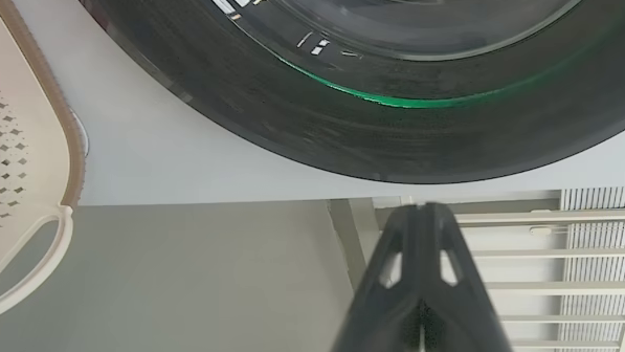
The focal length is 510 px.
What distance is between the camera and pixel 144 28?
39.6cm

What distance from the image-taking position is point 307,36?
1.397ft

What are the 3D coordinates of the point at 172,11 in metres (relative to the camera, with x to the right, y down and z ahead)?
(-0.102, -0.123, 0.401)

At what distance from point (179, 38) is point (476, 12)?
23.3 centimetres

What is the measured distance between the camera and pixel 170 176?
0.507 m

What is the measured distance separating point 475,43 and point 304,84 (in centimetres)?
14.6

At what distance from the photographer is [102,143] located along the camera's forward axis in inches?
20.08

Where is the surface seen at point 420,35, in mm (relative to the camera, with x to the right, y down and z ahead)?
(90, -119, 417)

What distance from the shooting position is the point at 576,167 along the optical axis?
0.489m

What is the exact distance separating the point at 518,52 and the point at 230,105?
9.19 inches

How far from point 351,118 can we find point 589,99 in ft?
0.628

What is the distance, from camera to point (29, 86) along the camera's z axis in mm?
475

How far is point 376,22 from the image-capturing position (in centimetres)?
42.4

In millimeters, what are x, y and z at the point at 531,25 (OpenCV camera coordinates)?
(174, -122, 381)

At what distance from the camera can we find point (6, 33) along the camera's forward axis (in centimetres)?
45.0

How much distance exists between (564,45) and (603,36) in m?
0.030

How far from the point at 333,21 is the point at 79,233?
18.95 inches

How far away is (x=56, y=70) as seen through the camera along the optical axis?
0.479 meters
